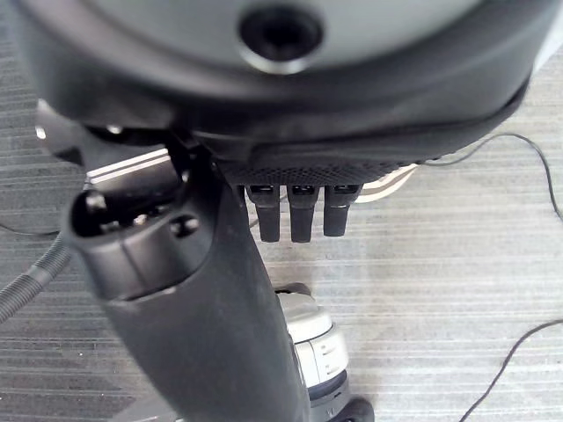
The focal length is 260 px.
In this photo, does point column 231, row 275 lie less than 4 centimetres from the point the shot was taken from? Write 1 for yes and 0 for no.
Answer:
0
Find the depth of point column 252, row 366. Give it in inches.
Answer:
About 3.0 inches
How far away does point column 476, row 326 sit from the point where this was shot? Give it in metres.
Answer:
About 0.545 metres
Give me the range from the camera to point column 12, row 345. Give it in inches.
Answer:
About 24.8 inches
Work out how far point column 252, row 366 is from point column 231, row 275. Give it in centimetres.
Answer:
About 3.0 centimetres
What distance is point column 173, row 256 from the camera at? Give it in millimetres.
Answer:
About 56 millimetres
